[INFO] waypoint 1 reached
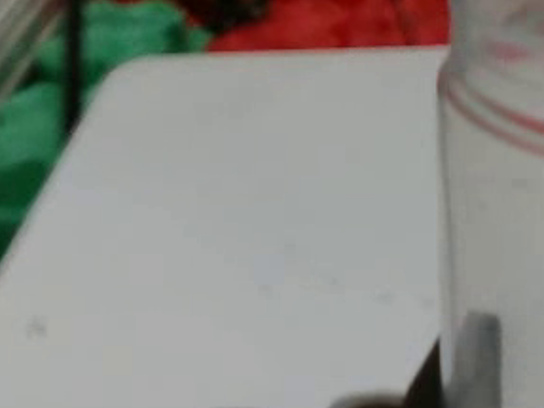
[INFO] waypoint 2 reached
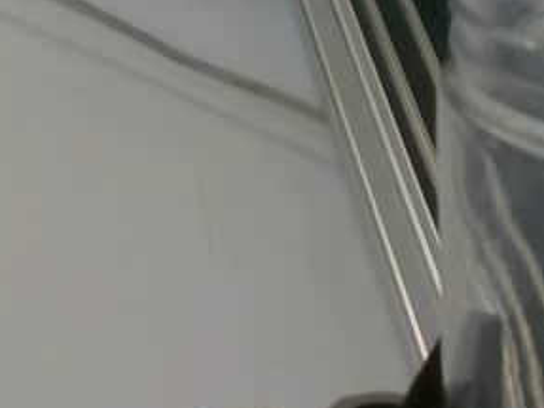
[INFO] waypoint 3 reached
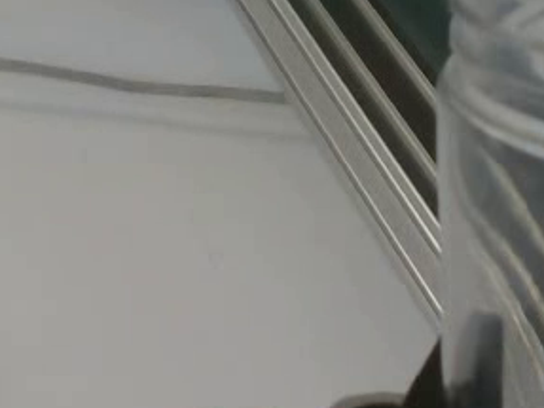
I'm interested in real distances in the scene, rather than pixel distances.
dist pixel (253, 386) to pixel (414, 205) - 4.8 inches.
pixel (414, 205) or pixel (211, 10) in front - Pixel (414, 205).
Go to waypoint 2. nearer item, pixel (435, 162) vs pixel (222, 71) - Pixel (435, 162).
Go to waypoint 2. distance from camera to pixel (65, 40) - 27.8 inches.
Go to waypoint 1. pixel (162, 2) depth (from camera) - 42.4 inches.
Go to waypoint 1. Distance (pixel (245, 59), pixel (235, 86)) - 1.5 inches.
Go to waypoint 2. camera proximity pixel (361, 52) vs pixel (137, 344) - Pixel (137, 344).
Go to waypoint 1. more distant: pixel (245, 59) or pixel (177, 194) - Pixel (245, 59).
